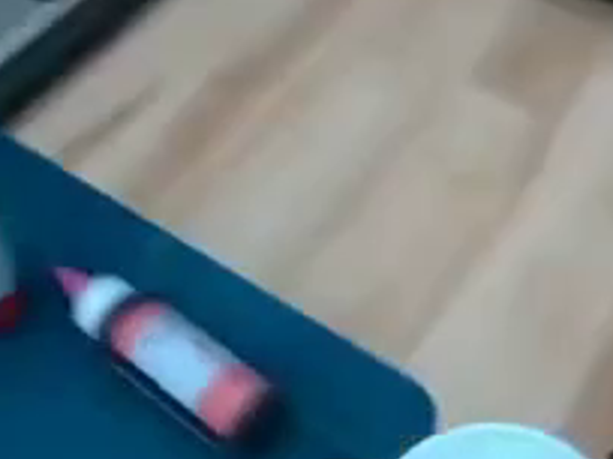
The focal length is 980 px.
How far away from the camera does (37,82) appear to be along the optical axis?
545mm

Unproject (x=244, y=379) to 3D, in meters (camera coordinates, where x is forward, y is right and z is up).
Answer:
(0.388, -0.024, -0.060)

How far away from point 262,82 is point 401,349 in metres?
0.189

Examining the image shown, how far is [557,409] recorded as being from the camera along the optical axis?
0.415 meters

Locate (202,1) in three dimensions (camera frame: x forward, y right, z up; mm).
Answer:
(597, -59, 132)

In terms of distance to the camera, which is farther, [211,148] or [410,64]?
[410,64]

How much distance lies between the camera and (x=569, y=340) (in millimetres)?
438

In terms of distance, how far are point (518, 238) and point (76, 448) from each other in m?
0.229

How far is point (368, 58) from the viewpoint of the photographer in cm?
56.5

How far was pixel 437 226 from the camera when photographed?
0.485 metres

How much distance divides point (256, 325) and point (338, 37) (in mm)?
241

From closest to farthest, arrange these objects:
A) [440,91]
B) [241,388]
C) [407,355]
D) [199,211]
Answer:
[241,388], [407,355], [199,211], [440,91]

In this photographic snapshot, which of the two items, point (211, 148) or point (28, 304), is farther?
point (211, 148)

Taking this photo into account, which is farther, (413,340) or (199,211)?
(199,211)

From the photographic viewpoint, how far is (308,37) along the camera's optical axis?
0.577 metres

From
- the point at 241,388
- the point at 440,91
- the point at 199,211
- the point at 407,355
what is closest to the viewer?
the point at 241,388

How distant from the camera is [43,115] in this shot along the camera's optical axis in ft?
1.771

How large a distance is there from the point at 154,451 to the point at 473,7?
0.334 m

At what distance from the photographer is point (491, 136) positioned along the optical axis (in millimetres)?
523

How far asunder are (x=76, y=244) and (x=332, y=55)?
0.202 m

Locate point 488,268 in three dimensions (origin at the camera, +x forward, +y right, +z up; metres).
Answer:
(0.467, 0.088, -0.019)

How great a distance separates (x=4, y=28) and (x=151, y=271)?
1582 millimetres

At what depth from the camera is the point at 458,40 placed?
1.881 ft
